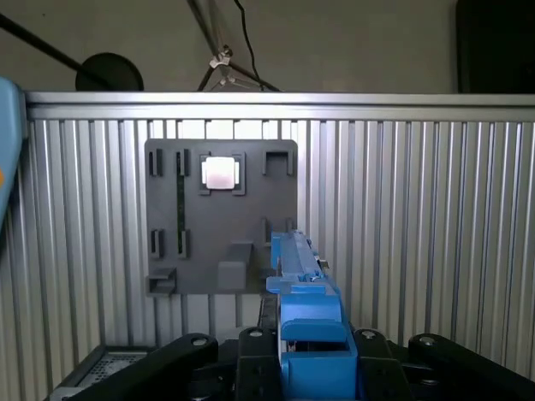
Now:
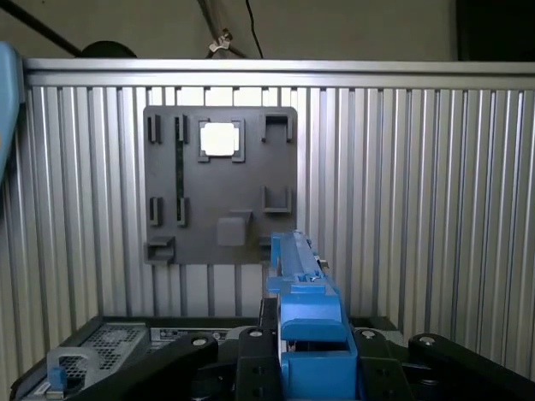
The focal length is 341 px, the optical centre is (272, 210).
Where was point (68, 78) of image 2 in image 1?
[70, 111]
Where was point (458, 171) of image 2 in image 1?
[457, 202]
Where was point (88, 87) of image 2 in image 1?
[90, 120]
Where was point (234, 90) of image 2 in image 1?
[234, 122]
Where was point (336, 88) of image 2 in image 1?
[336, 120]
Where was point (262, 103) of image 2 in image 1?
[262, 136]
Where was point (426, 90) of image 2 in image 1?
[426, 122]
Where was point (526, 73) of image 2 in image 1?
[524, 105]
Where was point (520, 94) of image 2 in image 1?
[519, 125]
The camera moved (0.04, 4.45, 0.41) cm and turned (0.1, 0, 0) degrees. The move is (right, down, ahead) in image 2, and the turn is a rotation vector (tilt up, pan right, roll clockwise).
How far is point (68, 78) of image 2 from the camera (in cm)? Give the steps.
Same point in image 1: (70, 111)
Lens distortion: small
Without the rotation = (70, 111) rotated by (-0.1, 0, 0) degrees = (70, 112)
Disparity in y = 112 - 78 = 34 px
Pixels from centre = 112 - 210 = -98 px
Depth = (focal length * move down - pixels from centre * move ahead) / disparity = (341 * 4.45 - (-98) * 0.41) / 34 = (1517.45 - (-40.18)) / 34 = 1557.63 / 34 = 45.8 cm
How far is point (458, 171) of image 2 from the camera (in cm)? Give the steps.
Same point in image 1: (457, 202)
Lens distortion: small
Without the rotation = (457, 202) rotated by (-0.1, 0, 0) degrees = (457, 203)
Disparity in y = 203 - 171 = 32 px
Pixels from centre = 203 - 210 = -7 px
Depth = (focal length * move down - pixels from centre * move ahead) / disparity = (341 * 4.45 - (-7) * 0.41) / 32 = (1517.45 - (-2.87)) / 32 = 1520.32 / 32 = 47.5 cm
